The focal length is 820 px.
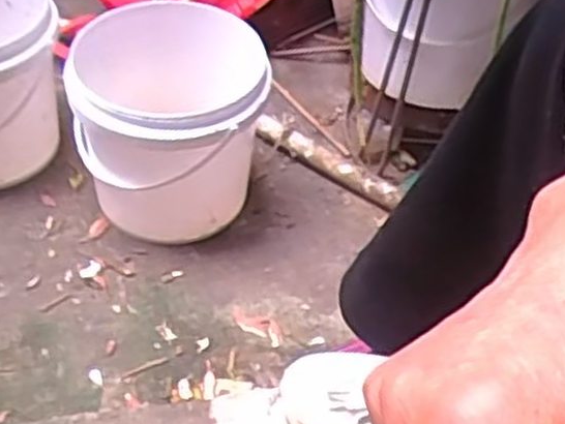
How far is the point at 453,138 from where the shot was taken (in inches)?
18.61

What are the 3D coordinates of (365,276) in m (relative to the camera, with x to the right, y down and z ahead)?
(0.056, 0.044, 0.560)

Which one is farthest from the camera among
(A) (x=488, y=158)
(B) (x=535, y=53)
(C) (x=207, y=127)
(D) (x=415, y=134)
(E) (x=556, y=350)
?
(D) (x=415, y=134)

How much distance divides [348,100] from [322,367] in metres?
0.47

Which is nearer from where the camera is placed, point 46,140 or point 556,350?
point 556,350

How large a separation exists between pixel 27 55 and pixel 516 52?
55.9 centimetres

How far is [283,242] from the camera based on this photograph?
0.94 metres

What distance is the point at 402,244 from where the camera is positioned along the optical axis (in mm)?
517

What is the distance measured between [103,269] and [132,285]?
0.129 ft

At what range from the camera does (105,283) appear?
2.875ft

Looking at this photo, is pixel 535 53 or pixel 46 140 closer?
pixel 535 53

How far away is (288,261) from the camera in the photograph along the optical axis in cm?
91.5

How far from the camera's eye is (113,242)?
0.91 metres

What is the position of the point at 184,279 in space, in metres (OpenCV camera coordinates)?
(-0.105, 0.073, 0.883)

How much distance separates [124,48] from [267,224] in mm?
257

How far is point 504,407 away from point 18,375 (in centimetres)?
69.0

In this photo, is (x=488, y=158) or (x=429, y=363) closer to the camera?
(x=429, y=363)

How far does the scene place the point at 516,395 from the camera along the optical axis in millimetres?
192

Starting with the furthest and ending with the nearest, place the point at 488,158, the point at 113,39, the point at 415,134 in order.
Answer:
the point at 415,134
the point at 113,39
the point at 488,158

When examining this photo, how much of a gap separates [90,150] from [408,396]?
688mm

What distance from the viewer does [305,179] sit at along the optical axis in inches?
39.38

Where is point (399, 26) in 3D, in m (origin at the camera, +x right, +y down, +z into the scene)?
(0.124, -0.197, 0.882)

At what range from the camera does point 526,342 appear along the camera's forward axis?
20.5 cm
